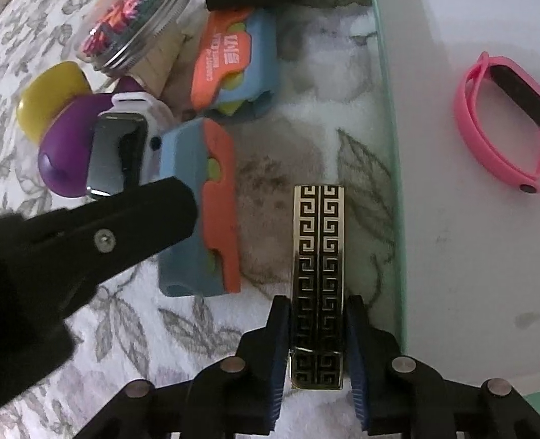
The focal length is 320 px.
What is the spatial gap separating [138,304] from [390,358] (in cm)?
12.3

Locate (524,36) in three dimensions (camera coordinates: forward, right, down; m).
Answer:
(0.117, 0.144, -0.110)

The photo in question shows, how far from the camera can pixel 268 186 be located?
5.54 inches

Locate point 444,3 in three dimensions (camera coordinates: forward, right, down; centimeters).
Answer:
(13.3, 9.7, -12.9)

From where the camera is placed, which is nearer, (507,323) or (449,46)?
(507,323)

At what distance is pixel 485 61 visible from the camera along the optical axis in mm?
103

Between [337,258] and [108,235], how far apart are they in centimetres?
8.0

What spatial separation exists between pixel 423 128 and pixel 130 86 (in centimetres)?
14.0

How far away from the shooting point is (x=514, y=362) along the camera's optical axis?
0.318 ft

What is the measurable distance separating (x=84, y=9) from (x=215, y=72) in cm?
23.8

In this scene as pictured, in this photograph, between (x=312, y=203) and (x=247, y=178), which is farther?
(x=247, y=178)

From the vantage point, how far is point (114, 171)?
0.112 metres

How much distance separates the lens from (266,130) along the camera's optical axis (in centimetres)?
14.6

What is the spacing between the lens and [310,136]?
14.0 centimetres

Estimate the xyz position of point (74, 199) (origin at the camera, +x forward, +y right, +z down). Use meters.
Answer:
(0.171, -0.123, -0.012)

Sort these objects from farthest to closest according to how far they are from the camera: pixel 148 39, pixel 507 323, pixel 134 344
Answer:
pixel 134 344, pixel 148 39, pixel 507 323

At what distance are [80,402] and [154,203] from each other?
163mm

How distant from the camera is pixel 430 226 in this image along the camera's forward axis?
0.117m

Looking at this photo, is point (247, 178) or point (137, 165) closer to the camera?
point (137, 165)

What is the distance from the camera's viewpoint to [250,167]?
0.145 metres

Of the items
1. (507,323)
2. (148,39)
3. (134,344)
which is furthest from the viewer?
(134,344)

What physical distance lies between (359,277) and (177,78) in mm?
147

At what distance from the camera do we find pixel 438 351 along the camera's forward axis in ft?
0.353
